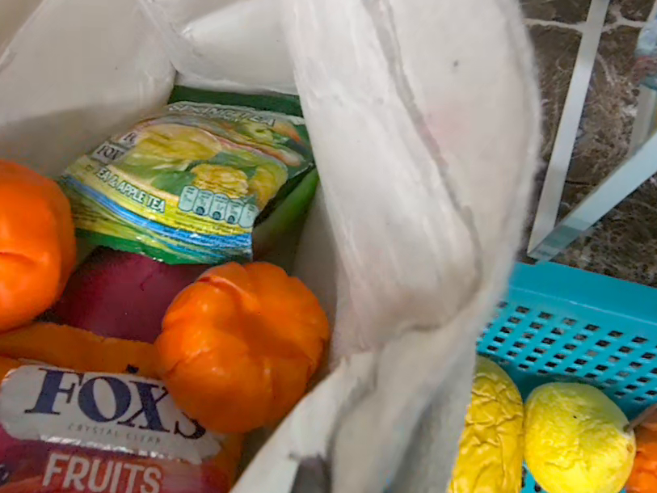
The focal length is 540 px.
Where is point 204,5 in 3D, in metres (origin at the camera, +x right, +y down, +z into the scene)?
(-0.051, -0.095, 0.217)

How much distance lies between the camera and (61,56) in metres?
0.24

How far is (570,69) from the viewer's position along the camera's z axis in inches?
14.81

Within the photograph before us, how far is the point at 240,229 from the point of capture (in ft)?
0.81

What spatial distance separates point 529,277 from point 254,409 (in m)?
0.13

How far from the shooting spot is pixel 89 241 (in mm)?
255

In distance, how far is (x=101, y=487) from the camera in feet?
0.63

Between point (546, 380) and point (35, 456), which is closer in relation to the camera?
point (35, 456)

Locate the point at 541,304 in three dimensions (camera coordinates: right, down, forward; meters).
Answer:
(0.096, 0.023, 0.248)

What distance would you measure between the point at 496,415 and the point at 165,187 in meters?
0.19

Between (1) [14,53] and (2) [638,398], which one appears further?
(2) [638,398]

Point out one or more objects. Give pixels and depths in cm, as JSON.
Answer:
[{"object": "small pumpkin", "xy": [242, 347], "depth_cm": 21.1}, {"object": "green packet", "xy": [189, 177], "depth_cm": 25.1}, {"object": "dark pink fruit", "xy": [124, 286], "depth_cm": 24.6}, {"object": "orange-red packet", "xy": [76, 492], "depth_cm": 19.0}]

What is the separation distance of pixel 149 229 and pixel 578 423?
22.6 cm

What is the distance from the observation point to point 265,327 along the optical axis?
0.22 m

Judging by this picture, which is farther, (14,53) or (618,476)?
(618,476)

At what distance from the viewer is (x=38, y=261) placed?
0.22 meters

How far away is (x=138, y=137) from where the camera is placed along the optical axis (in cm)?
26.3

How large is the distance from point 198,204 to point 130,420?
89 mm
